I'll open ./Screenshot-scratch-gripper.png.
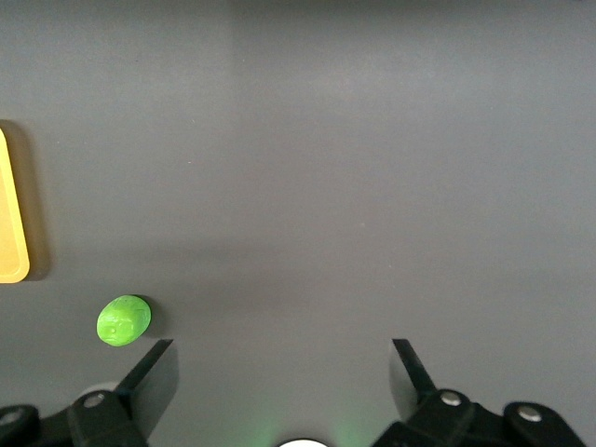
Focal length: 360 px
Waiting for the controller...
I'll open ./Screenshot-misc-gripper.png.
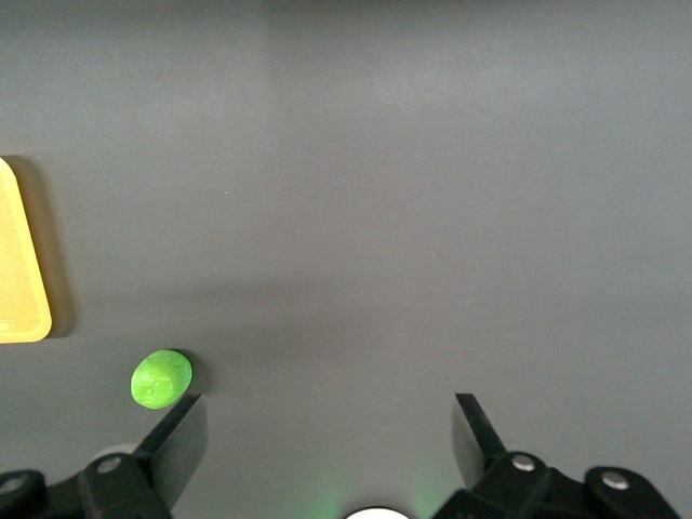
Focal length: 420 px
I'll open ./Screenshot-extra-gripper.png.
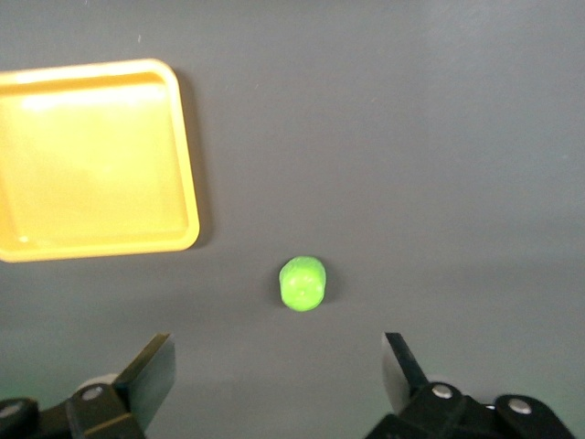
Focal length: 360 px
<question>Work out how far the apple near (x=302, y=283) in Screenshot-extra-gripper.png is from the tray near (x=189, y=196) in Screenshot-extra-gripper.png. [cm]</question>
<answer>20.3 cm.</answer>
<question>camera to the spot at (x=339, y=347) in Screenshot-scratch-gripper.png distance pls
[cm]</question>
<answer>64.0 cm.</answer>
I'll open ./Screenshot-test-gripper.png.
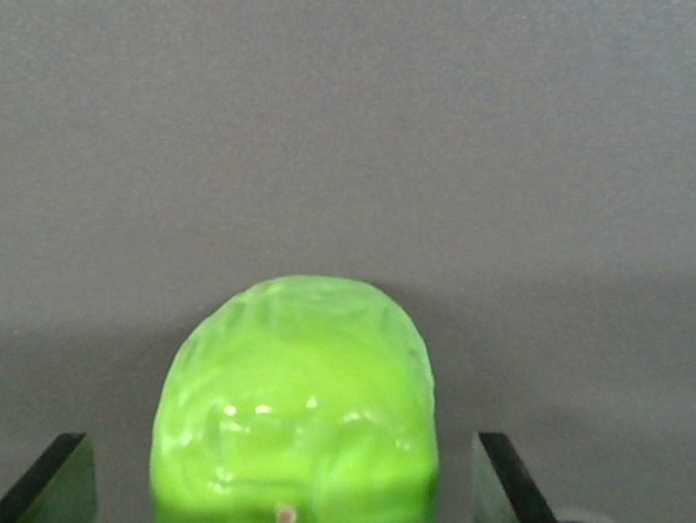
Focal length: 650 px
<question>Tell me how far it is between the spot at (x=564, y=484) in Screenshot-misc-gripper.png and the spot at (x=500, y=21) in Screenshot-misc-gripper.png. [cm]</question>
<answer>54.4 cm.</answer>
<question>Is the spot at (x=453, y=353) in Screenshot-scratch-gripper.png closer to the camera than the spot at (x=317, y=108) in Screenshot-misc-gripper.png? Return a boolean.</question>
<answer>False</answer>
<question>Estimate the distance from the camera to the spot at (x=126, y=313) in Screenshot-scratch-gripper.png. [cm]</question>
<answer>57.2 cm.</answer>
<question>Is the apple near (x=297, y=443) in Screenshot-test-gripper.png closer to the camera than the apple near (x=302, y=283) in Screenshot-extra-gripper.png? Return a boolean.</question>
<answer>True</answer>
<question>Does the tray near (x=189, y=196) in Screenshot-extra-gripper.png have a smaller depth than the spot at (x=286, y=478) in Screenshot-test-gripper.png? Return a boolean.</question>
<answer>False</answer>
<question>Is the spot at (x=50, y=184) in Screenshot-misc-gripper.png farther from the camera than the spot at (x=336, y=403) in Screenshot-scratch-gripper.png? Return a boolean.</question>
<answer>False</answer>
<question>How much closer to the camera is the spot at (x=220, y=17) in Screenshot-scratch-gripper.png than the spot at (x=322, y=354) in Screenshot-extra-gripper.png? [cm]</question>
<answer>8.2 cm.</answer>
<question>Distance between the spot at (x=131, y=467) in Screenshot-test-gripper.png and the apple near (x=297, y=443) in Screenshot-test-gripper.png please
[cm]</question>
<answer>9.9 cm.</answer>
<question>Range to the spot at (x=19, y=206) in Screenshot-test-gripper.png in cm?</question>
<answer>18.5 cm.</answer>
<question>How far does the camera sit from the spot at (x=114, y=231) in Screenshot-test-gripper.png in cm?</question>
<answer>18.7 cm.</answer>
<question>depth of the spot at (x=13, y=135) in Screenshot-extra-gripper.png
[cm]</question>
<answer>51.9 cm.</answer>
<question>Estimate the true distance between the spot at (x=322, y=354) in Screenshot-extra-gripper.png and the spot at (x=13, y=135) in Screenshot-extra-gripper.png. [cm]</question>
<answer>58.8 cm.</answer>
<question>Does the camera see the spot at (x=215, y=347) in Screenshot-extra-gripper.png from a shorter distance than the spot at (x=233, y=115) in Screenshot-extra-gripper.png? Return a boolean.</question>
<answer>False</answer>
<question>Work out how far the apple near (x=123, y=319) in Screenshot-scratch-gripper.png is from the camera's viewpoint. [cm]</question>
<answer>56.4 cm.</answer>
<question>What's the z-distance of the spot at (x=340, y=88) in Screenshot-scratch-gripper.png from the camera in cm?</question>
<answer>53.8 cm.</answer>
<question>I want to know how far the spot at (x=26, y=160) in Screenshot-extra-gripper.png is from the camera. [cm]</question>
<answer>52.7 cm.</answer>
